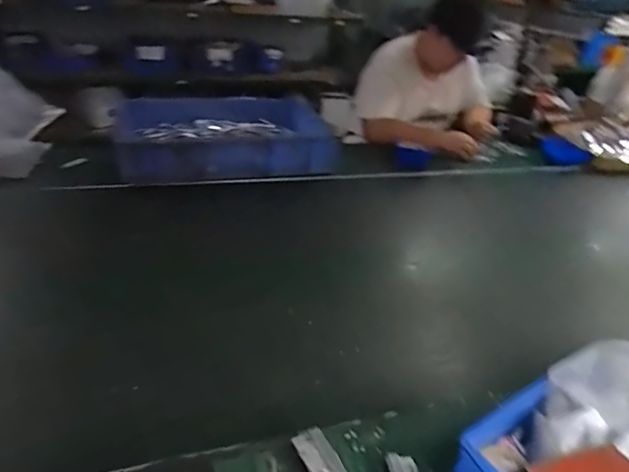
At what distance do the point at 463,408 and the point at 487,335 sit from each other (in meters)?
0.934

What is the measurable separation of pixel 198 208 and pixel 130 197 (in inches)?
6.76

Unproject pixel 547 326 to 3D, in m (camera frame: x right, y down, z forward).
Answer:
(0.751, 0.292, 1.493)

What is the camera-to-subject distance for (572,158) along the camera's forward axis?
1.714 m

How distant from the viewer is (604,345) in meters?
0.618

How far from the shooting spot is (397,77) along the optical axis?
1.668 meters

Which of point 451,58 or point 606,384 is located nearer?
point 606,384

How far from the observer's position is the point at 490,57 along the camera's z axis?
2.081 m

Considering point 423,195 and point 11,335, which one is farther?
point 423,195

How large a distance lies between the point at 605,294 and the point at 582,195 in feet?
1.063

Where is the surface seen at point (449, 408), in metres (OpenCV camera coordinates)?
(0.187, 0.238, 0.642)

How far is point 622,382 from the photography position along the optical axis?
1.926ft

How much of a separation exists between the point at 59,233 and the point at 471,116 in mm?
1538

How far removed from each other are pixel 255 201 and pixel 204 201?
141 millimetres

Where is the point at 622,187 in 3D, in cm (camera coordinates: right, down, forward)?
(97.2, -15.2, 145.8)

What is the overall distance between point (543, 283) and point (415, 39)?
2.975 feet

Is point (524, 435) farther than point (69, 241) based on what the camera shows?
No

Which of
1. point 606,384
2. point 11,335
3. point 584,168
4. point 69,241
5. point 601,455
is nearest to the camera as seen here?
point 601,455

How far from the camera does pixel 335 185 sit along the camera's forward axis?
1.343 m

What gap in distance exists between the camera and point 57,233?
1053 millimetres

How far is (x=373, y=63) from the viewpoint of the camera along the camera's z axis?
1706 millimetres

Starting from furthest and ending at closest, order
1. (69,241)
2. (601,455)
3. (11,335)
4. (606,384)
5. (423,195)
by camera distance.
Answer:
(423,195) → (69,241) → (11,335) → (606,384) → (601,455)

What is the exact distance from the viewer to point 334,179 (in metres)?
1.352
